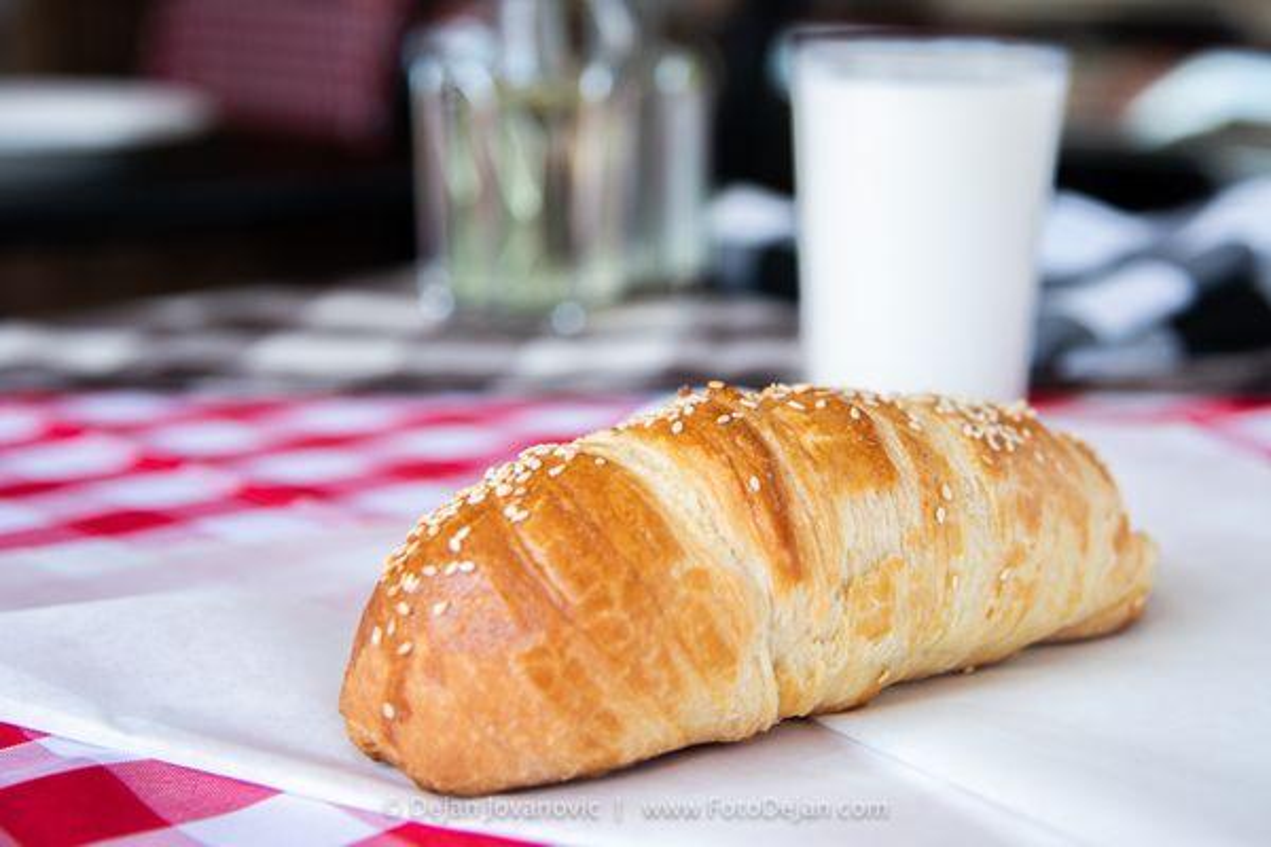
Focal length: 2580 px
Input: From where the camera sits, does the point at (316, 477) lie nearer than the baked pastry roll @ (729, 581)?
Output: No.
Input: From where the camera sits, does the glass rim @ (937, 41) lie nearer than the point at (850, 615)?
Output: No.
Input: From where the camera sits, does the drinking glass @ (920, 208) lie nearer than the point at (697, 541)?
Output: No.
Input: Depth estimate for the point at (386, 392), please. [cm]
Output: 74.3
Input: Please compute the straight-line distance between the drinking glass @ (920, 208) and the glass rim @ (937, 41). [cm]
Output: 4.6
